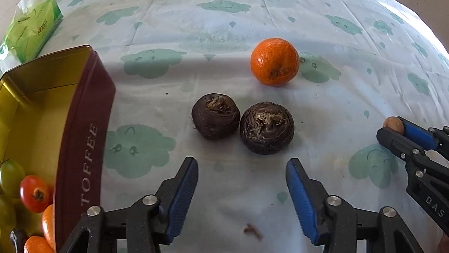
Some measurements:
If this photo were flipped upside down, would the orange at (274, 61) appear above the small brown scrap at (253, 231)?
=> no
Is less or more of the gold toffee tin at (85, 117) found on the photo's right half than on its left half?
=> less
